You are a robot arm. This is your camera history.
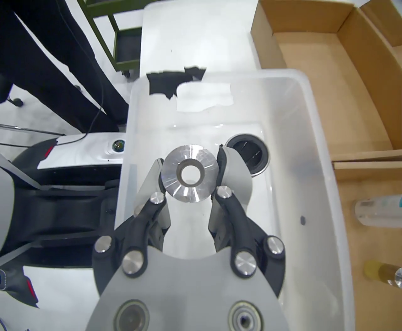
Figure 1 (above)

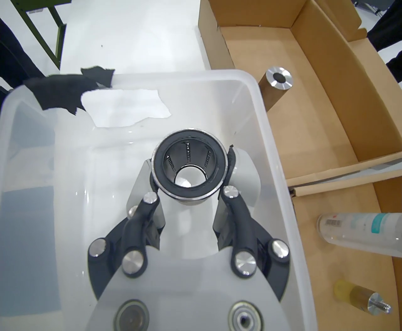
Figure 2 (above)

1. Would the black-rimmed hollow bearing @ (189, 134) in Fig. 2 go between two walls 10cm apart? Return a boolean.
true
